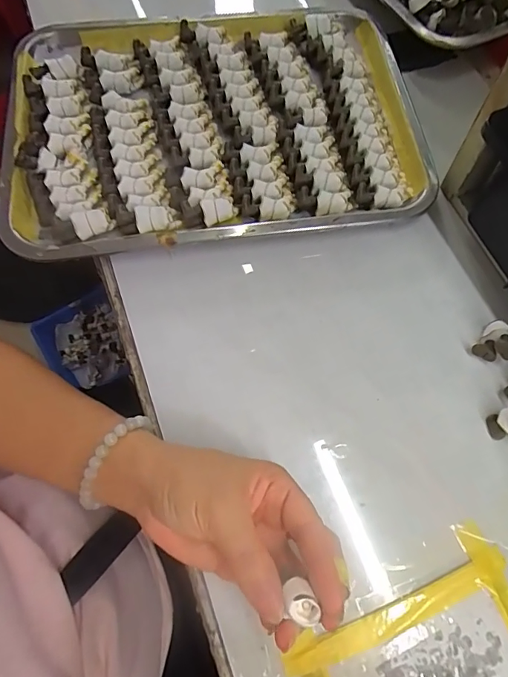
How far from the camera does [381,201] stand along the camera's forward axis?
0.347 m

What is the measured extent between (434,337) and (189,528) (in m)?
0.218

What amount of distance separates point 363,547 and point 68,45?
0.509 meters

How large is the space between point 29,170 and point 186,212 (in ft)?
0.444

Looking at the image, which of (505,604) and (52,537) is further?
(52,537)

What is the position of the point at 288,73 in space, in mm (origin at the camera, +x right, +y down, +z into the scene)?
(33, -243, 392)

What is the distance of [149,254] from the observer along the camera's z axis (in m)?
0.336

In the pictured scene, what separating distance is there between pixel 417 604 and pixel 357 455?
91mm

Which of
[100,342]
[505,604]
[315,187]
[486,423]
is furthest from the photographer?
[100,342]

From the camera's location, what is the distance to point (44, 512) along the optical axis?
35.9 centimetres

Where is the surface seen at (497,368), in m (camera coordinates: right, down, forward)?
(0.179, 0.021, 0.311)

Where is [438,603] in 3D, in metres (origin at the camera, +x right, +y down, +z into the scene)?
(0.111, 0.158, 0.261)

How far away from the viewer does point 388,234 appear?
351 mm

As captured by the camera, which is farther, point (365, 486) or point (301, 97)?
point (301, 97)

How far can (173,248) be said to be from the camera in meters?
0.335

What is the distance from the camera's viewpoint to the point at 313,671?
25.3 centimetres

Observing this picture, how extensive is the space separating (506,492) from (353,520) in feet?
0.340

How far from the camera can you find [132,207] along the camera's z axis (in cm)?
33.9

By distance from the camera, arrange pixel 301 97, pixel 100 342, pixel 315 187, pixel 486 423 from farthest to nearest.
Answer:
1. pixel 100 342
2. pixel 301 97
3. pixel 315 187
4. pixel 486 423

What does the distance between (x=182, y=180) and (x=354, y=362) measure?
0.197 meters

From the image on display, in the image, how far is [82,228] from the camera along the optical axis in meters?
0.335

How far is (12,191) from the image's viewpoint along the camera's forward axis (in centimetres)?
35.4
